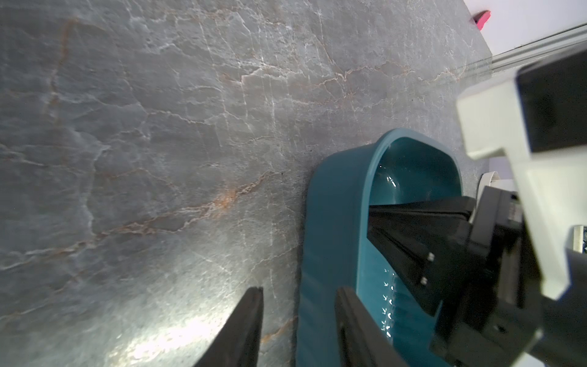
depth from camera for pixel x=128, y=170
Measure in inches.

Pixel x=128, y=170 sits about 4.0 in away.

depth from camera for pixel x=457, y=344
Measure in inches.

Pixel x=457, y=344 sits about 4.0 in away.

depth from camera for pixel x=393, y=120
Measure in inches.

Pixel x=393, y=120 sits about 9.6 in away.

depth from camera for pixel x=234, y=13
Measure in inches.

Pixel x=234, y=13 sits about 5.1 in away.

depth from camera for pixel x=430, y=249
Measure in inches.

Pixel x=430, y=249 sits about 4.7 in away.

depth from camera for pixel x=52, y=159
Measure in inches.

Pixel x=52, y=159 sits about 3.4 in away.

